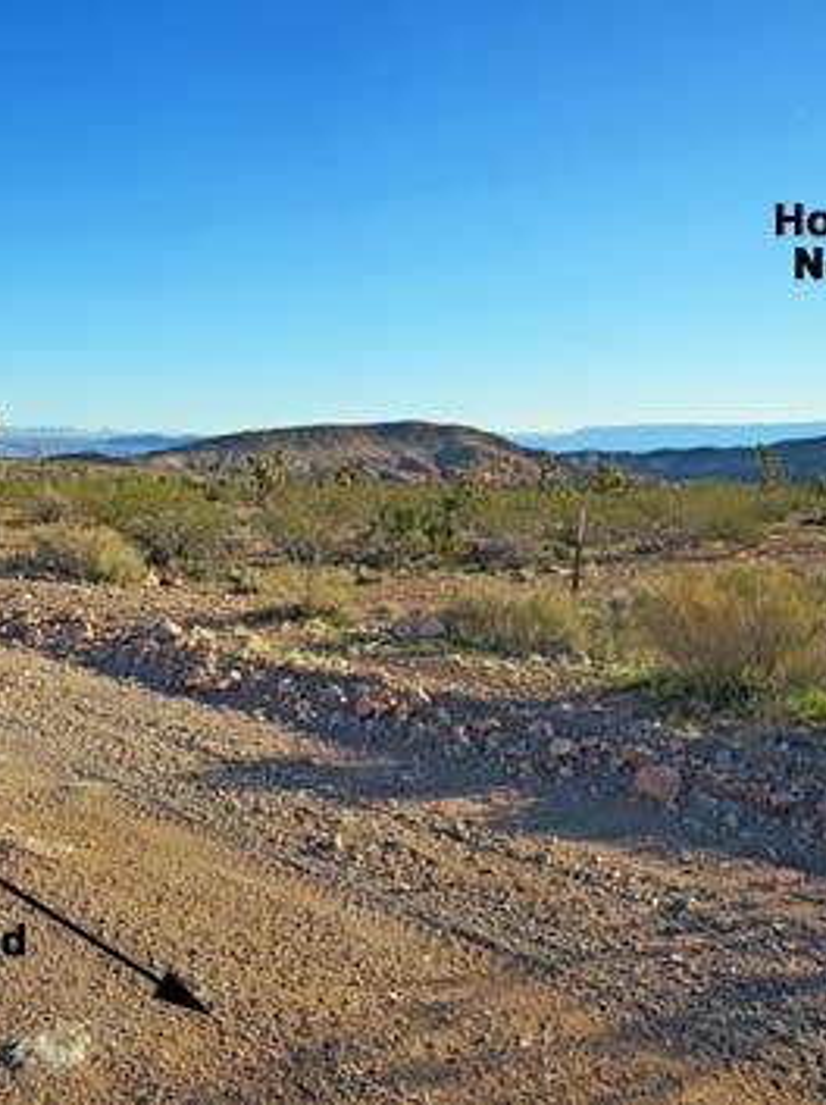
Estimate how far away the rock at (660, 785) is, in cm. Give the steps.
Edges: (632, 783), (682, 783)
True span ≈ 29.8 cm
Span in pixels = 682 − 632 = 50 px
Focal length ≈ 1230 px
Depth = focal length × true span ÷ span in pixels = 1230 × 29.8 ÷ 50 = 733.1 cm
